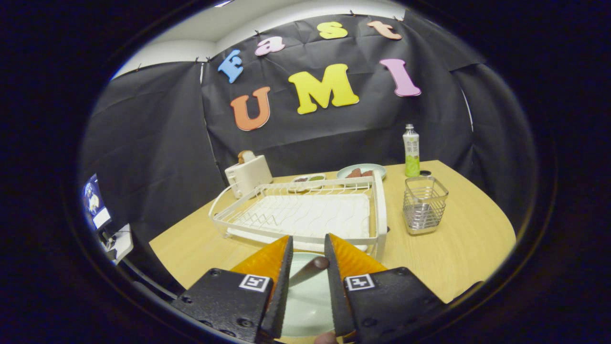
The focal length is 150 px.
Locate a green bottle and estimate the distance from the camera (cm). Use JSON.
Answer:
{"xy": [411, 151], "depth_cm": 44.8}

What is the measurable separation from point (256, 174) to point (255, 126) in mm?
426

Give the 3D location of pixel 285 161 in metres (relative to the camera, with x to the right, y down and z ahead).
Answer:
(-0.146, -0.099, 0.915)

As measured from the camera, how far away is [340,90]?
0.700m

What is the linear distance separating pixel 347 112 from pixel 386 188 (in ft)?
1.700

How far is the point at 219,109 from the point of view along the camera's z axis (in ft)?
2.878

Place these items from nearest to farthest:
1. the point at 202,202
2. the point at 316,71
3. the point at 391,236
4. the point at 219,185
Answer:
the point at 391,236 → the point at 316,71 → the point at 202,202 → the point at 219,185

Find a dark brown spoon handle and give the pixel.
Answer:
(310, 269)

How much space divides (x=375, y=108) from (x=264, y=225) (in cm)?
78.7

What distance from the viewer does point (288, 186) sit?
19.53 inches

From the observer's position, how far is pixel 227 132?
3.061 ft

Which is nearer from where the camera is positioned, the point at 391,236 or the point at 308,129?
the point at 391,236

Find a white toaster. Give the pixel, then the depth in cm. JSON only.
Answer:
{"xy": [248, 174], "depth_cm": 59.8}

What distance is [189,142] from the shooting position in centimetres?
79.6

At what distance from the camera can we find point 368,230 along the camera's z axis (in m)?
0.270

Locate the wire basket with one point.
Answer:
(425, 205)

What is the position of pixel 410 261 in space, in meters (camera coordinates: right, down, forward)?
(0.153, 0.150, 0.158)

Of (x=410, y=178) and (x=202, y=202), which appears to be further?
(x=202, y=202)

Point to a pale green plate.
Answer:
[308, 300]

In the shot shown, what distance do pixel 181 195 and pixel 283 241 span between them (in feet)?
3.277

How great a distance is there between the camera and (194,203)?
80.2cm

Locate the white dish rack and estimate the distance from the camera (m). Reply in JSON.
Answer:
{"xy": [306, 215], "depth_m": 0.386}

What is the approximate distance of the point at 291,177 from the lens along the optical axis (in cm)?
82.1
